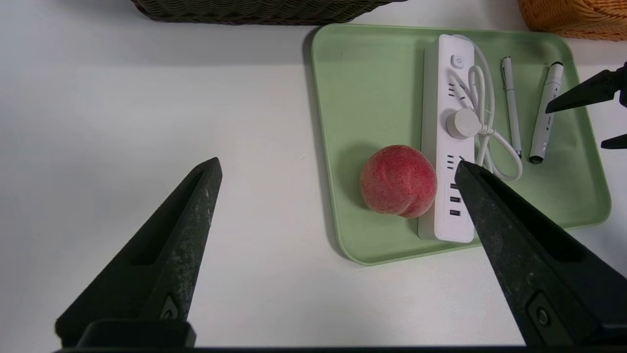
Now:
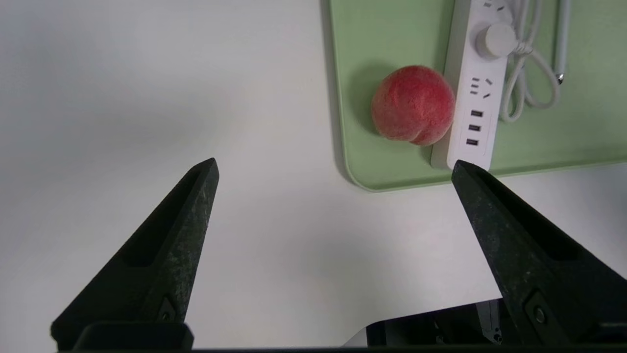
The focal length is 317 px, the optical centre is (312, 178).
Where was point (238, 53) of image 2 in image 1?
[233, 134]
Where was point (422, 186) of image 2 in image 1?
[412, 257]
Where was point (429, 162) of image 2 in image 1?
[416, 233]
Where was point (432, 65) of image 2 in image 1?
[410, 145]
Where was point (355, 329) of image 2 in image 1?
out of view
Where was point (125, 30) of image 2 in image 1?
[125, 113]
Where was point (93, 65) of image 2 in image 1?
[89, 146]
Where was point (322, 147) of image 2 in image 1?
[314, 222]
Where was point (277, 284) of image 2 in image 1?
out of view
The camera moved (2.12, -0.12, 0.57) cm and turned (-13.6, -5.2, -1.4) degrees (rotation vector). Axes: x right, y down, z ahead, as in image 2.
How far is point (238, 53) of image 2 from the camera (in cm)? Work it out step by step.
Same point in image 1: (233, 134)
Lens distortion: small
Without the rotation = (233, 134) rotated by (13.6, 5.2, 1.4) degrees = (261, 53)
Shift in x = 261 - 238 = 23 px
Pixels from centre = 261 - 312 = -51 px
Depth = (focal length * move right - pixels from centre * move ahead) / shift = (317 * 2.12 - (-51) * 0.57) / 23 = (672.04 - (-29.07)) / 23 = 701.11 / 23 = 30.5 cm
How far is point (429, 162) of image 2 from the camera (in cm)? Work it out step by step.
Same point in image 1: (416, 233)
Lens distortion: small
Without the rotation = (416, 233) rotated by (13.6, 5.2, 1.4) degrees = (447, 161)
Shift in x = 447 - 429 = 18 px
Pixels from centre = 447 - 312 = 135 px
Depth = (focal length * move right - pixels from centre * move ahead) / shift = (317 * 2.12 - 135 * 0.57) / 18 = (672.04 - 76.95) / 18 = 595.09 / 18 = 33.1 cm
